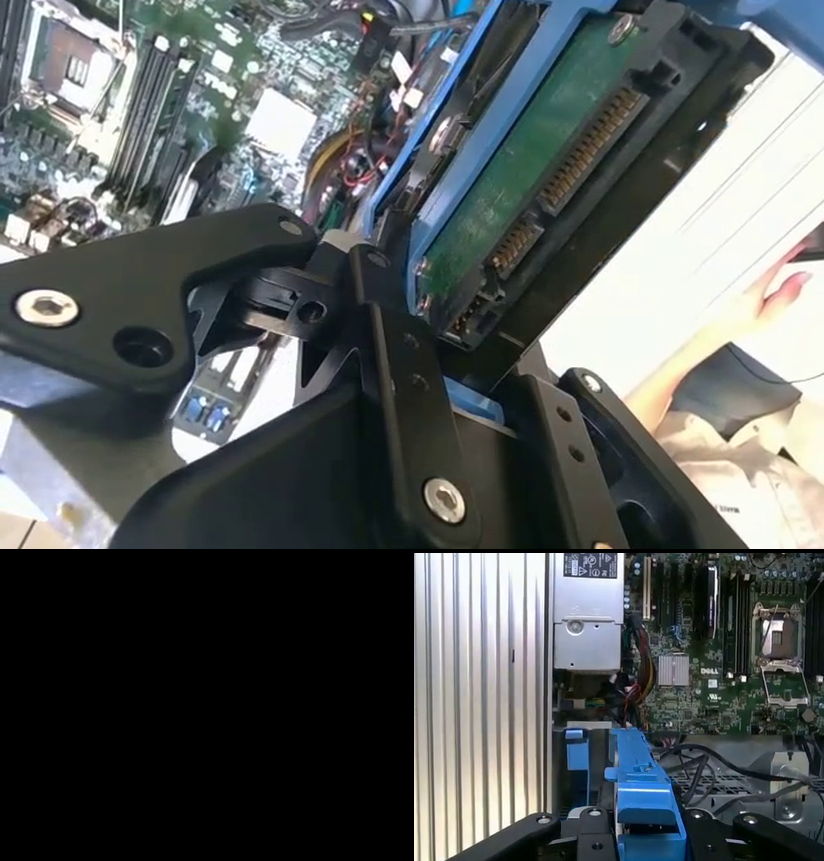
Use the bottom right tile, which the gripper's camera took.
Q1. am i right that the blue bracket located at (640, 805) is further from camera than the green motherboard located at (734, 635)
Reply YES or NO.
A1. NO.

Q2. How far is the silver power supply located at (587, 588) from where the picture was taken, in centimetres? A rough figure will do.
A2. 29 centimetres.

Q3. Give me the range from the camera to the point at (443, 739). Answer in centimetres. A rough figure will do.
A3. 44 centimetres.

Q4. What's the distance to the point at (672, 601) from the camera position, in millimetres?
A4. 444 millimetres.

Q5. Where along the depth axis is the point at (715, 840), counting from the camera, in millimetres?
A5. 91 millimetres.

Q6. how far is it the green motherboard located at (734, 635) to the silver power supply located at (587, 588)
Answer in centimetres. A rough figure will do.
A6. 26 centimetres.

